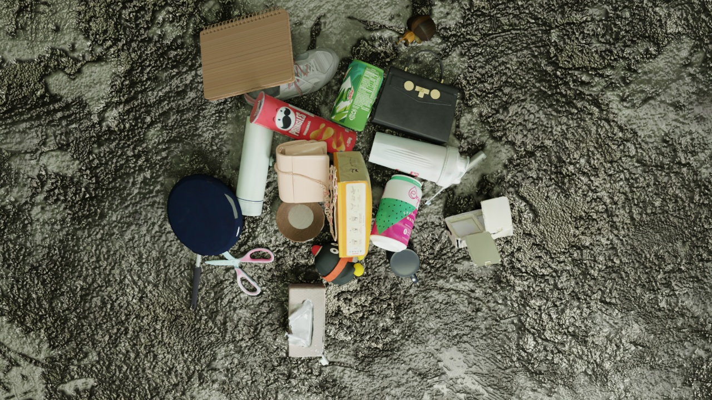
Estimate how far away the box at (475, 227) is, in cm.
115.6
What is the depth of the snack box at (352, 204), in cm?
114.5
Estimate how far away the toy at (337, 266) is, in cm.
122.2
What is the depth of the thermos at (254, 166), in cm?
118.4
